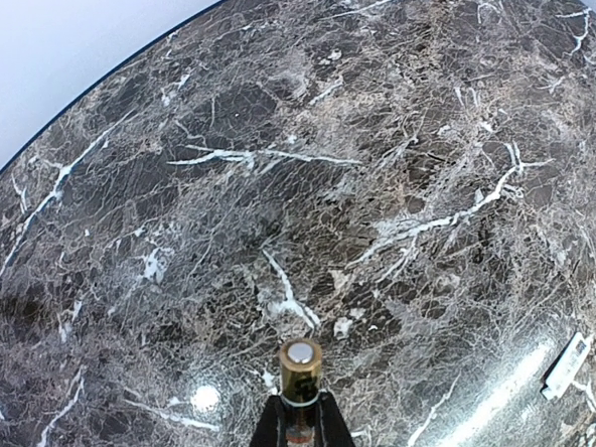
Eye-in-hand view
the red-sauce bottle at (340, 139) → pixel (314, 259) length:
No red-sauce bottle in this image.
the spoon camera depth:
Not visible.
